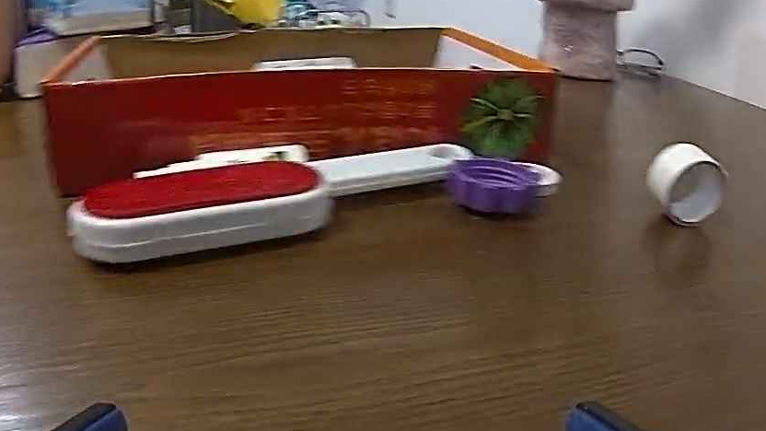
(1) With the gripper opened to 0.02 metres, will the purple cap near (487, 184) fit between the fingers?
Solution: Nope.
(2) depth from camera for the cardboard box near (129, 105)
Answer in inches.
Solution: Around 14.8 inches.
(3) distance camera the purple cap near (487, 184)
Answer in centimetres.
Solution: Depth: 36.5 centimetres.
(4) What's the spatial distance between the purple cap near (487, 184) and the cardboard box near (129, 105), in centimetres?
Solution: It's about 20.6 centimetres.
